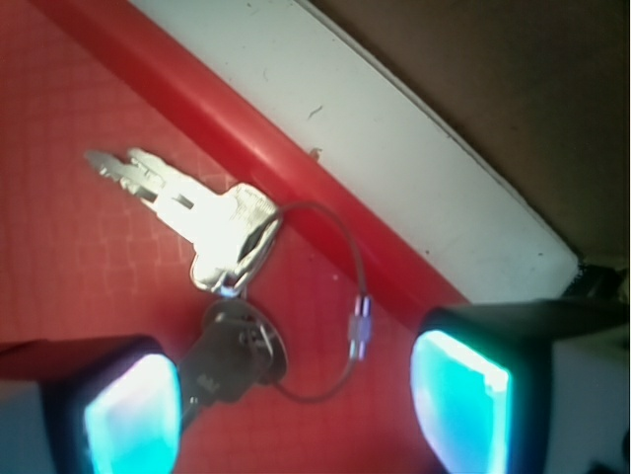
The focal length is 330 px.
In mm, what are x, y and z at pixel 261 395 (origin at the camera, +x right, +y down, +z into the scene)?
(-12, 51, 106)

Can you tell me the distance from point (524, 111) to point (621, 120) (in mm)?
25

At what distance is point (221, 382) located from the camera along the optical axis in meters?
0.099

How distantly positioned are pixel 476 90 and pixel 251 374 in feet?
0.358

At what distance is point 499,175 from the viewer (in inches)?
4.51

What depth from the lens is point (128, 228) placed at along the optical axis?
0.329 ft

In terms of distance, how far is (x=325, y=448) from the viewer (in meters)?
0.109

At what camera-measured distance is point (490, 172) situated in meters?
0.114

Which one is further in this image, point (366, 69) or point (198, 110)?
point (366, 69)

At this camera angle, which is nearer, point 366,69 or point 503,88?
point 503,88

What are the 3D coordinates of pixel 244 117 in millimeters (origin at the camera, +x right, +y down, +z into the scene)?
(-15, -33, 85)

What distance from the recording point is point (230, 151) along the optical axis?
0.304 ft

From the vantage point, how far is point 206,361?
98 mm

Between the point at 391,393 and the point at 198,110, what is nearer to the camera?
the point at 198,110

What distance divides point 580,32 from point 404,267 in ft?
0.216

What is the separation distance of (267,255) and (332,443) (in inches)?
2.71

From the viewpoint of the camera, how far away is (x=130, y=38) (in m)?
0.083

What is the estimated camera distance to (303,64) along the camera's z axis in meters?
0.107

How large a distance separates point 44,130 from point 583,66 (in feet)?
0.483

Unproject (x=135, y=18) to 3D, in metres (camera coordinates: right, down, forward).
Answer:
(-0.044, -0.060, 0.083)

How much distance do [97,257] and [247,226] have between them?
0.050 meters
